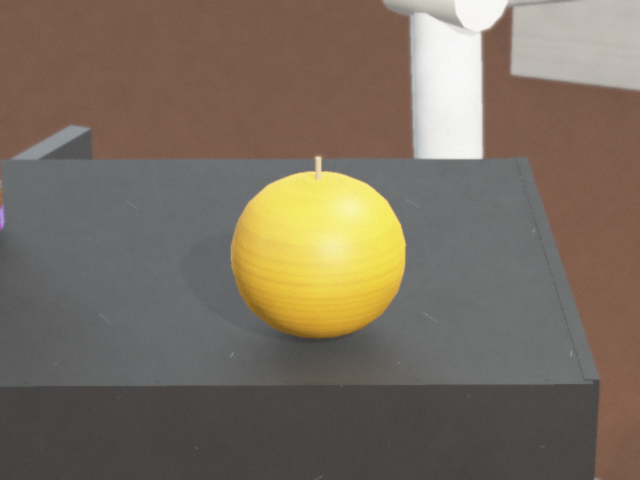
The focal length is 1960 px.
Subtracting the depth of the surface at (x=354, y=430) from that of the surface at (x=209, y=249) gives 138 millimetres.
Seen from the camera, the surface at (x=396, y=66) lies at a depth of 4732 millimetres.
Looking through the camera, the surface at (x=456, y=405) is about 846 millimetres away.
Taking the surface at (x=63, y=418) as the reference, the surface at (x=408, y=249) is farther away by 141 millimetres.
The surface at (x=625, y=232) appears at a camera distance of 3705 millimetres.
